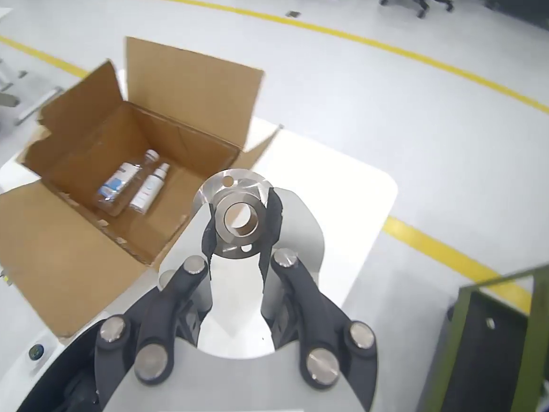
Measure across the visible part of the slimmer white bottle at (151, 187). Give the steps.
Physical size ≈ 13.7 cm
Edge pixels: (136, 210), (167, 163)
Size in the image = sqrt((167 - 136)^2 + (210 - 163)^2) = 56 px
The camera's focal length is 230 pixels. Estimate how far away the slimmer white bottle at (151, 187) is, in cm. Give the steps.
Distance from the camera = focal length * physical size / size in the image = 230 * 13.7 / 56 = 56.3 cm
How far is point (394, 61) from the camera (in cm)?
165.7
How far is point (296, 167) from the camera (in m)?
0.56
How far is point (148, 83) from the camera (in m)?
0.44
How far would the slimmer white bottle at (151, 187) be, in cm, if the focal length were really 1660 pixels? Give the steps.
Distance from the camera = focal length * physical size / size in the image = 1660 * 13.7 / 56 = 406.1 cm
